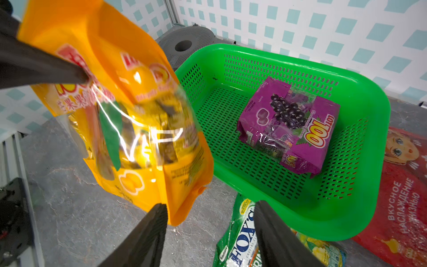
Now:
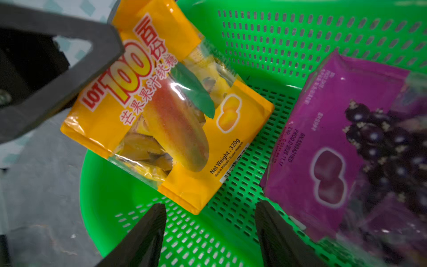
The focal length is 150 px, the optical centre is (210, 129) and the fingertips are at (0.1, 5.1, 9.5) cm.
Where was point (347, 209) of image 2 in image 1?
[267, 126]
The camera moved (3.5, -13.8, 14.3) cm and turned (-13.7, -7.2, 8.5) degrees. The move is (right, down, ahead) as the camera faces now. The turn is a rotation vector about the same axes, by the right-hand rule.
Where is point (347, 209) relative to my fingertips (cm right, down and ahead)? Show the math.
Match in image 1: (267, 126)
Lens distortion: small
Without the rotation = (267, 126) rotated by (13.7, 7.2, -8.5) degrees = (289, 77)
Disparity in y = 77 − 209 = -132 px
Pixels from centre = 77 − 129 = -52 px
Depth = (focal length × move down − pixels from centre × move ahead) / disparity = (150 × (-13.8) − (-52) × 14.3) / (-132) = (-2070 − (-743.6)) / (-132) = -1326.4 / (-132) = 10.0 cm
Right of the camera ≈ 9.2 cm
Down from the camera ≈ 5.0 cm
From the fingertips = (right, down, depth) − fingertips = (9.2, 5.0, 10.0) − (0.1, 5.1, 9.5) = (9.1, -0.1, 0.5) cm
Would closing now pinch that exact spot? no
